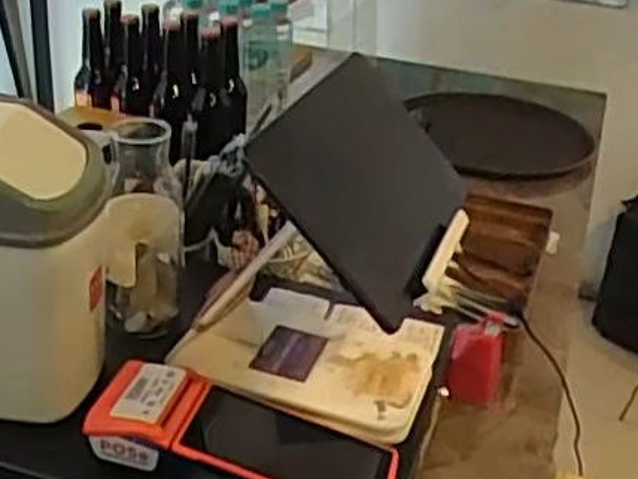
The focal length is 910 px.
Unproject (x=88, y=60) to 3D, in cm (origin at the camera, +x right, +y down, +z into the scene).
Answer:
(-32.9, -25.5, 128.7)

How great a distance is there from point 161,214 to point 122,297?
8.3 centimetres

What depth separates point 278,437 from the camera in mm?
844

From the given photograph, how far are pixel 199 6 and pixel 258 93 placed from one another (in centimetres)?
21.3

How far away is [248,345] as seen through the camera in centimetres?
77.6

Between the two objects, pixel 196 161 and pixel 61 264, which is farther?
pixel 196 161

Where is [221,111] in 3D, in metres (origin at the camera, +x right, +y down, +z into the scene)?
(-0.131, -0.172, 1.216)

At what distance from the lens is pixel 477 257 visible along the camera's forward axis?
116.7cm

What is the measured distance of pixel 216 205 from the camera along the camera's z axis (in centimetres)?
95.4

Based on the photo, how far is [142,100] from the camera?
4.264ft

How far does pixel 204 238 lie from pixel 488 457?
1.245ft

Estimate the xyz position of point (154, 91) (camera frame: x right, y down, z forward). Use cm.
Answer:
(-23.5, -21.0, 128.7)

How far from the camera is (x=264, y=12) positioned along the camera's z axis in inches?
56.29

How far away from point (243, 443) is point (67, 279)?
223 millimetres

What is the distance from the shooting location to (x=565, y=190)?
1.443 meters

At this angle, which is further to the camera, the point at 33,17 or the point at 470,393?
the point at 33,17

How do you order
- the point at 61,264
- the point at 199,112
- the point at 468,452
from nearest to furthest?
the point at 61,264 → the point at 468,452 → the point at 199,112

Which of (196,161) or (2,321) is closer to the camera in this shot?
(2,321)

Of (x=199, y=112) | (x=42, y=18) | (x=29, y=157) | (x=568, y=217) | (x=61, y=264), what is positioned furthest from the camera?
(x=42, y=18)

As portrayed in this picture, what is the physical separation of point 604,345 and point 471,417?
1.954 meters

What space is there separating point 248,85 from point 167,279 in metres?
0.730

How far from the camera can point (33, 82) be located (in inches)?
111.00

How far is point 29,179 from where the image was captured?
689 millimetres
